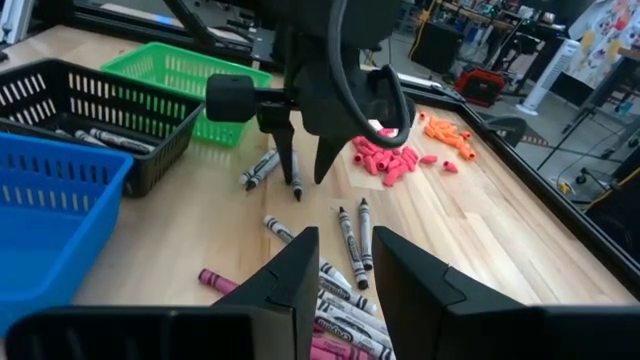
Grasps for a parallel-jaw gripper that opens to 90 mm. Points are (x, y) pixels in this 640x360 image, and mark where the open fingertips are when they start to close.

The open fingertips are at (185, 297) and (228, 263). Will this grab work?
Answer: Yes

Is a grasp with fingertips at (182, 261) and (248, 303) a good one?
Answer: Yes

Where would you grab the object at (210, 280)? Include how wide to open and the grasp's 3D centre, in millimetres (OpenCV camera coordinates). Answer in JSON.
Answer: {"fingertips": [[175, 263], [253, 303]], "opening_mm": 62, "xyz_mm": [-72, 70, 222]}

